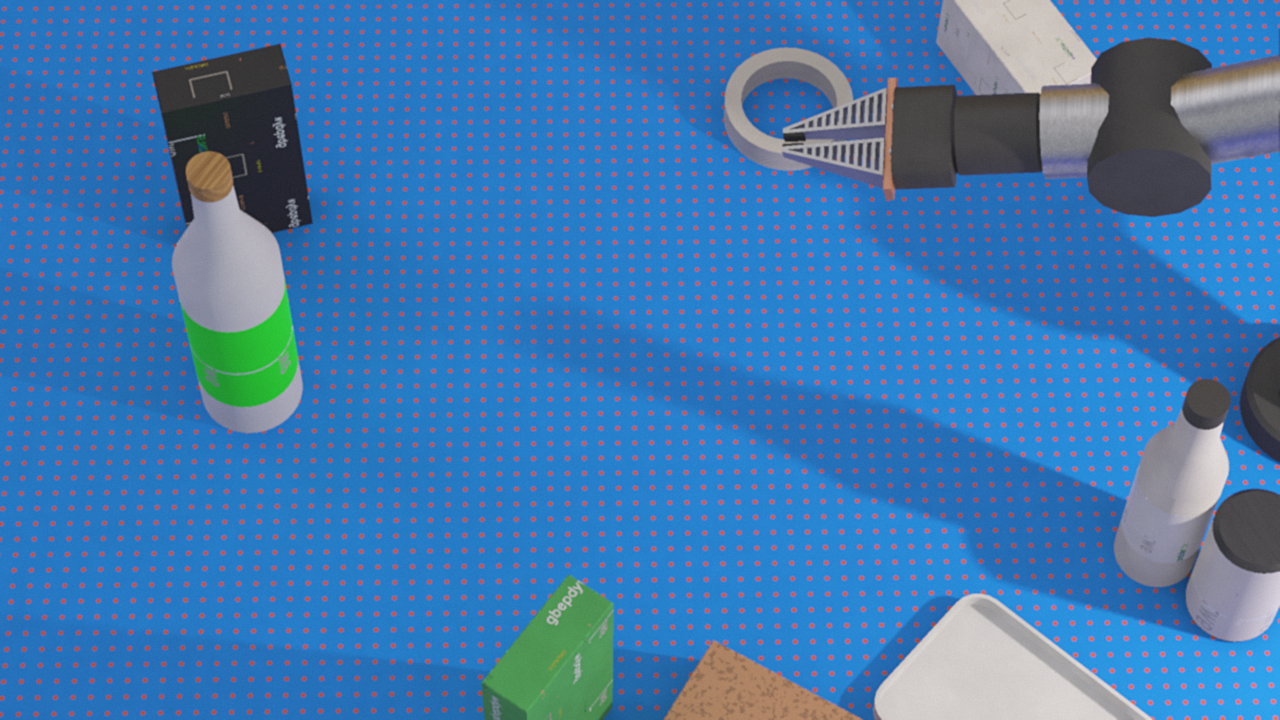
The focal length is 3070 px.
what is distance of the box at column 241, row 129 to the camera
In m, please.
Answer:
2.26
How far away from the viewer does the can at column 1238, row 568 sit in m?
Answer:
2.13
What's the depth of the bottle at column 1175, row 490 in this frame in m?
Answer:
2.13
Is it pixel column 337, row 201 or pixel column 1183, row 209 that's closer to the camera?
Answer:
pixel column 1183, row 209
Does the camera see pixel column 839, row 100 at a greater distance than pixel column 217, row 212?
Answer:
yes
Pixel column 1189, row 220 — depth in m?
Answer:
2.41
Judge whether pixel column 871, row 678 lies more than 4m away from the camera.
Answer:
no
